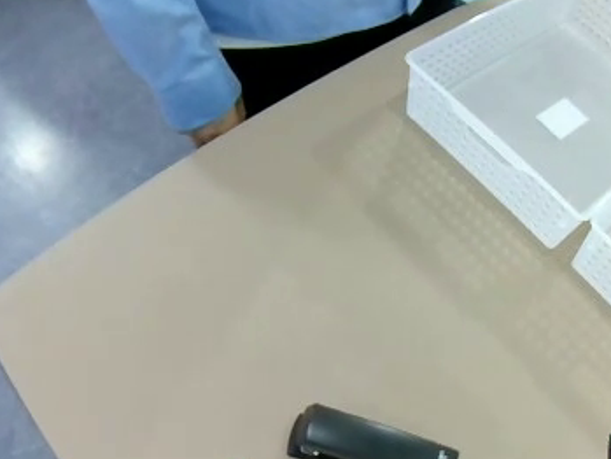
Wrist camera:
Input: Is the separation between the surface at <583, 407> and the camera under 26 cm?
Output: Nope
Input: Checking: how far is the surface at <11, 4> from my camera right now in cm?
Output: Looks like 203.6 cm.
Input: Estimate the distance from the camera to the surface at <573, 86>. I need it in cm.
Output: 63.7 cm from the camera.
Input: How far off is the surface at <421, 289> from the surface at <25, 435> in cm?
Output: About 115.4 cm apart.
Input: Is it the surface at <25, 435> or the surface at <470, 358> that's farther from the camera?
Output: The surface at <25, 435> is farther.
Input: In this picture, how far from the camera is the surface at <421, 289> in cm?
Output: Estimated at 51.3 cm.
